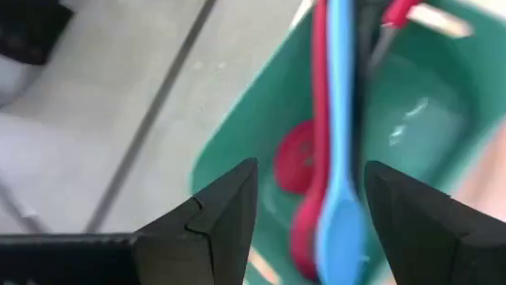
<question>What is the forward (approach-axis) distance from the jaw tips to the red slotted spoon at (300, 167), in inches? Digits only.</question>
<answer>8.6</answer>
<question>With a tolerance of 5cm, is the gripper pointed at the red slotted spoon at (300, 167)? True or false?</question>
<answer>false</answer>
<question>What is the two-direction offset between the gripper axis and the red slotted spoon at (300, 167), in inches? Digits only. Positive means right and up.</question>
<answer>(0.3, -4.7)</answer>
